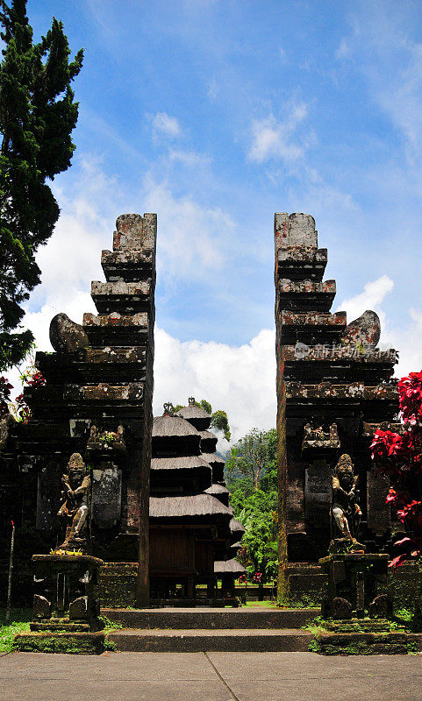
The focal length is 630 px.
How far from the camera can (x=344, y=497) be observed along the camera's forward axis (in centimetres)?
722

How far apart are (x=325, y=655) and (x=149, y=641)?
179 cm

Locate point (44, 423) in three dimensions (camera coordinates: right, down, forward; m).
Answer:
(-2.50, 1.10, 9.46)

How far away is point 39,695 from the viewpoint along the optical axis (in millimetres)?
3816

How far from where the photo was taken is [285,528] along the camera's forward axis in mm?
8672

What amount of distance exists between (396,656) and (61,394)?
5775 millimetres

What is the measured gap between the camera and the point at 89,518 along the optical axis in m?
8.35

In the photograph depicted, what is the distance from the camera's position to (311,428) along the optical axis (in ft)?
28.2

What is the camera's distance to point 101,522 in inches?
332

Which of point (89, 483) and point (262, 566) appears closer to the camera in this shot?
point (89, 483)

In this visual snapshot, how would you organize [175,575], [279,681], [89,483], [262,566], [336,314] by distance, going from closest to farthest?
1. [279,681]
2. [89,483]
3. [336,314]
4. [175,575]
5. [262,566]

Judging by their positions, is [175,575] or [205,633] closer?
[205,633]

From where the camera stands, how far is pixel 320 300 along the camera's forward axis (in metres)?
9.77

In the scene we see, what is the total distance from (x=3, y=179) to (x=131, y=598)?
9.14 metres

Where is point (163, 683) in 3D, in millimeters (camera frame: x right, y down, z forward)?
(-323, 2278, 4297)

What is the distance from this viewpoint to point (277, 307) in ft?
33.0

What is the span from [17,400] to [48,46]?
948 centimetres

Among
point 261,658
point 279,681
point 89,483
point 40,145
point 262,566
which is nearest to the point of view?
point 279,681

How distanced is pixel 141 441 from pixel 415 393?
3.85 m

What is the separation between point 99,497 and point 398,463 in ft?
13.0

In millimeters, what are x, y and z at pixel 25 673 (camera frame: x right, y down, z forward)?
(-1404, 2440, 4754)

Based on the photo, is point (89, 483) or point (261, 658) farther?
point (89, 483)

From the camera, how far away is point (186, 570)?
17.1 m
